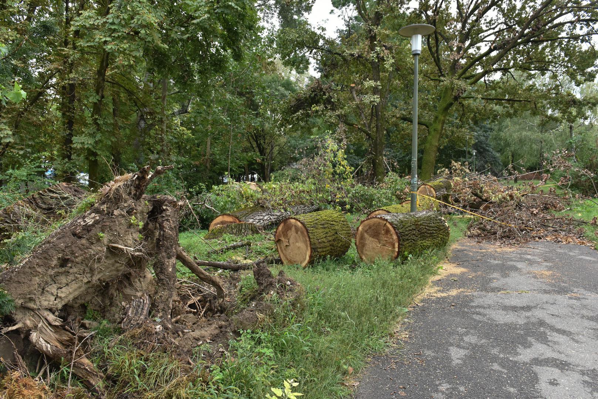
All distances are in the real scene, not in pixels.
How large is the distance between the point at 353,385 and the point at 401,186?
11.2 meters

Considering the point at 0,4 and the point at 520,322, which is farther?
the point at 0,4

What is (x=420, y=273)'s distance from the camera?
18.1ft

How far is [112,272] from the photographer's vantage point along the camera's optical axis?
9.66ft

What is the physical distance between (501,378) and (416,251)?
136 inches

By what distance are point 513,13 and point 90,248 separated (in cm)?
2210

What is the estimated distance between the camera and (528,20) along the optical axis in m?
16.0

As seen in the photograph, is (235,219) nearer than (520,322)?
No

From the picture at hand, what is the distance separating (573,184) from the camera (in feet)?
54.8

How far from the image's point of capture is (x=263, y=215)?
952cm

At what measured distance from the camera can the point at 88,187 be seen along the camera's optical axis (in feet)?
23.0

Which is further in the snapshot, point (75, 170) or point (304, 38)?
point (304, 38)

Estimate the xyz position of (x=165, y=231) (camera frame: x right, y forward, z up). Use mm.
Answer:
(-1253, 3264, -300)

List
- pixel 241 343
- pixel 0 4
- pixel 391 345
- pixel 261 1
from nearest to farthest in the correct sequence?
pixel 241 343
pixel 391 345
pixel 0 4
pixel 261 1

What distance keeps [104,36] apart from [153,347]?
899 cm

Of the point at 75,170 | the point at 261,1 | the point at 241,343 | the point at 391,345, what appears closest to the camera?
the point at 241,343

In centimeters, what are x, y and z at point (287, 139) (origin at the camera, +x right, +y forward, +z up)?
(-96, 2906, 502)

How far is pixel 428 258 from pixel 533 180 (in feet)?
23.5

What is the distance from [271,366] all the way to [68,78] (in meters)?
10.8

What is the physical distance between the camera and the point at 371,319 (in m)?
3.85

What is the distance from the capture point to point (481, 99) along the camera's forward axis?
20.7 metres

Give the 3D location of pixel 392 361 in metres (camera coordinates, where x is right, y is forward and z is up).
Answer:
(0.89, 3.30, -1.53)

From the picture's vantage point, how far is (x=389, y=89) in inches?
794
